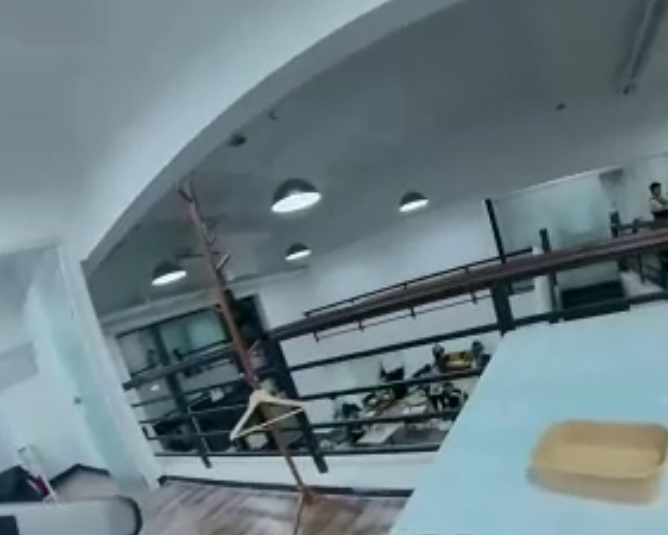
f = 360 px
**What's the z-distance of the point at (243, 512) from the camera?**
1.95m

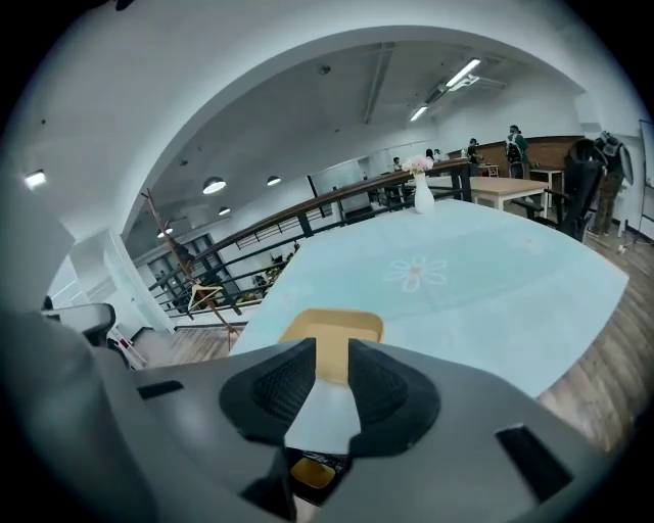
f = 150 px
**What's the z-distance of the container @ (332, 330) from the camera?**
0.27m

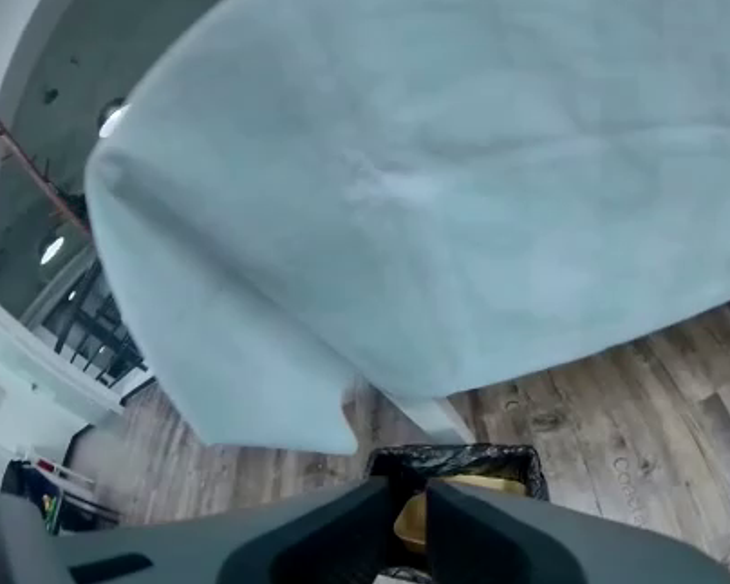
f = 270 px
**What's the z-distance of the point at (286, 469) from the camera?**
0.79m

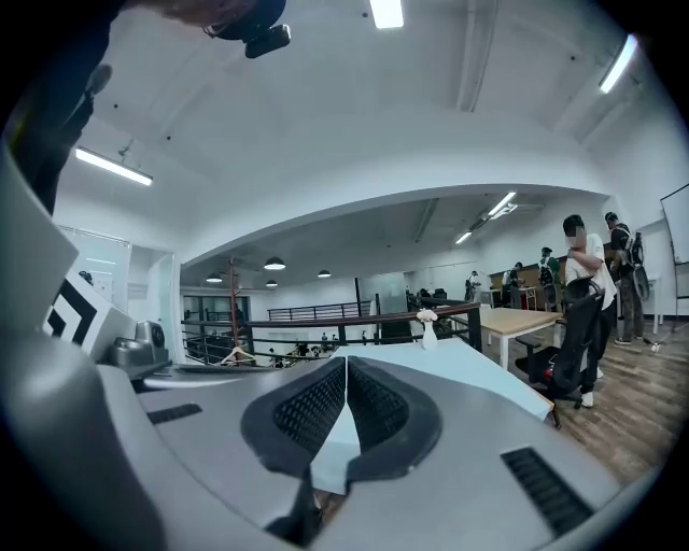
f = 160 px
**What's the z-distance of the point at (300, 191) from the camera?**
1.81m

